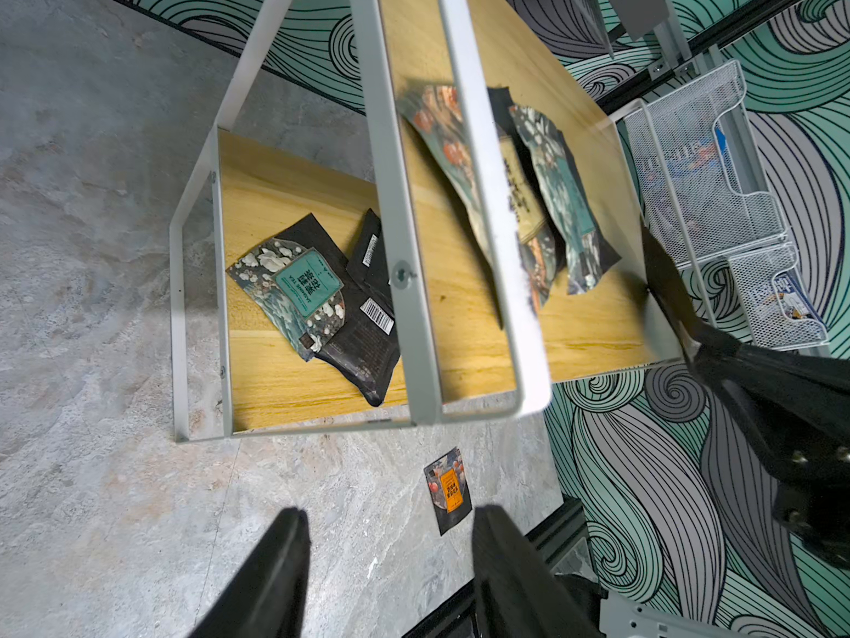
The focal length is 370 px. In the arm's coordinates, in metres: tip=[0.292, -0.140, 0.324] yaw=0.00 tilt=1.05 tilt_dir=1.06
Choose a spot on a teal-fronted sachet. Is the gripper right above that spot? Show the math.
Teal-fronted sachet: at (300, 290)
Where the gripper would land: (157, 491)
Offset right in the image ≈ 0.035 m
Offset up in the image ≈ 0.126 m
Image right, in the arm's axes = (cos(yaw), sin(yaw)) = (cos(0.00), sin(0.00)) = (1.000, 0.000)
Image up, in the arm's axes = (-sin(yaw), cos(yaw)) = (0.000, 1.000)
Move = offset right × image right + offset up × image up = 0.035 × (1.000, 0.000) + 0.126 × (0.000, 1.000) = (0.035, 0.126) m
Goal = tip + move = (0.292, -0.140) + (0.035, 0.126) = (0.327, -0.014) m
Distance to move = √(0.035² + 0.126²) = 0.131 m
Lined up (within 0.02 m)? 0.131 ≥ 0.02, so no
